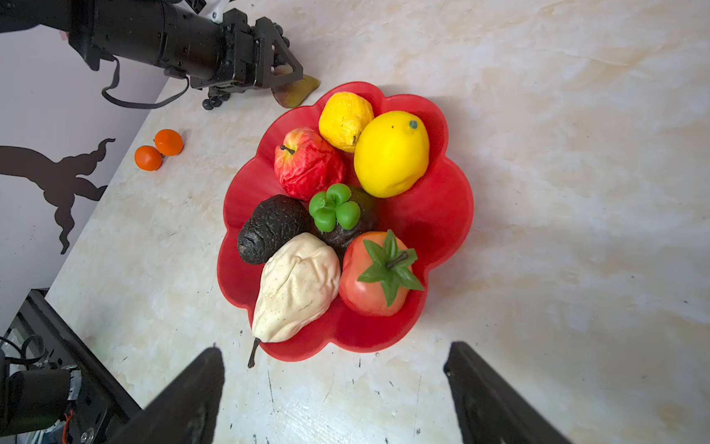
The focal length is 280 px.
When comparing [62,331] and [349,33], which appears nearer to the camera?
[349,33]

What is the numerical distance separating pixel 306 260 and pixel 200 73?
8.75 inches

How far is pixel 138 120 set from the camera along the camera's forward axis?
62.5 centimetres

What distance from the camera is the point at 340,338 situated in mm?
215

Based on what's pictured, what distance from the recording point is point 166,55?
246mm

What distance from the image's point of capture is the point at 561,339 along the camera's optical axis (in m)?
0.21

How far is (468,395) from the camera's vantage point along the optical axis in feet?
0.31

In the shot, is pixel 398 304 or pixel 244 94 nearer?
pixel 398 304

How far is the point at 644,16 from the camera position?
255 millimetres

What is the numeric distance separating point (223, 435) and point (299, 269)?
0.615 ft

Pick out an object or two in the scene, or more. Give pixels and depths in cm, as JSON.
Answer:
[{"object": "avocado", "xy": [271, 230], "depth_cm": 25.7}, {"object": "crinkled lemon", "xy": [343, 120], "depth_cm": 26.3}, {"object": "table", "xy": [594, 134], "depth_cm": 24.0}, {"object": "smooth lemon", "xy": [391, 154], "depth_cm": 21.9}, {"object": "fruit bowl", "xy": [443, 220], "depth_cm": 23.2}, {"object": "green calyx", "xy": [373, 277], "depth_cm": 19.5}]

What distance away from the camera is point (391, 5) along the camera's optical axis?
39.0 centimetres

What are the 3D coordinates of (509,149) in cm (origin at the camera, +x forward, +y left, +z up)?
(26.2, -14.0, 6.3)

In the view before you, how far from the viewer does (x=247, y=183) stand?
0.32m

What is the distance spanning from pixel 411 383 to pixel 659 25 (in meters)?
0.35

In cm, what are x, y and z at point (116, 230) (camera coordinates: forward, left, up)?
(47.8, 43.4, -1.4)

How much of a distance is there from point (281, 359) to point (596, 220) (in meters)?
0.26

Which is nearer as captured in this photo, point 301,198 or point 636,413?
point 636,413
